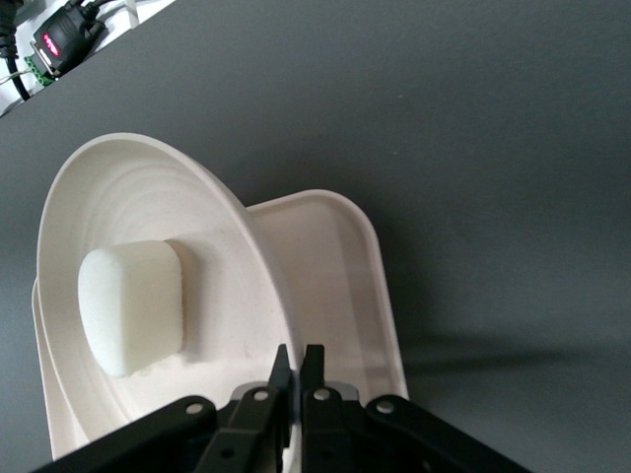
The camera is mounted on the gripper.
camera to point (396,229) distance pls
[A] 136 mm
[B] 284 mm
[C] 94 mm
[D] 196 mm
[D]
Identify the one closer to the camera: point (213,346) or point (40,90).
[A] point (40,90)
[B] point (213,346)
[B]
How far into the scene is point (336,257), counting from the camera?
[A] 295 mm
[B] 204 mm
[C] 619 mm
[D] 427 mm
[B]
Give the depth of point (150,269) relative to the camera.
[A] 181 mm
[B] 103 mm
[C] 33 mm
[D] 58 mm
[A]
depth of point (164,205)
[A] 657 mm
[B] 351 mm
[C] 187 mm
[C]
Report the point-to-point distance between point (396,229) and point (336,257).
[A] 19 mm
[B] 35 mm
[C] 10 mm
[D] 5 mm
[B]
